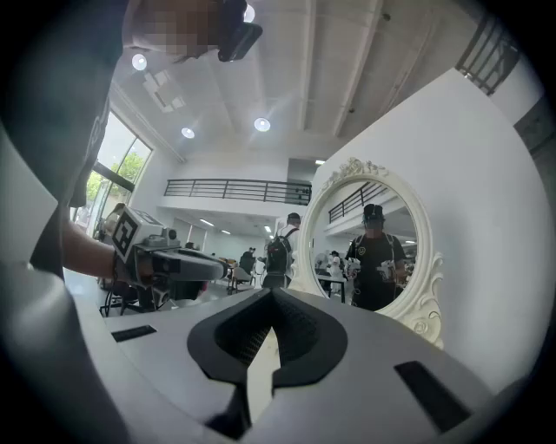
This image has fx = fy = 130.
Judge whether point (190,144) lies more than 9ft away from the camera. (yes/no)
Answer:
Yes.
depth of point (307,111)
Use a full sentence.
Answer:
The distance from the camera to point (307,111) is 12.0ft.
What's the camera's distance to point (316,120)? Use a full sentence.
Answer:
In camera coordinates, point (316,120) has a depth of 12.7ft.
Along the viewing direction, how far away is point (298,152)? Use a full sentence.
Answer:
The camera sees point (298,152) at a depth of 16.3ft.
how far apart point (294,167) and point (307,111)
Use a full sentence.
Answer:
A straight line from point (294,167) to point (307,111) would be 6.9ft long.
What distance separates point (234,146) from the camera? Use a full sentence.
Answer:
Point (234,146) has a depth from the camera of 15.9ft.
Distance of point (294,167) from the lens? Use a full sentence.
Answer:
Relative to the camera, point (294,167) sits at a depth of 15.8ft.
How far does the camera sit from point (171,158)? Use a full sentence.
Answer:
Point (171,158) lies at roughly 14.7ft from the camera.
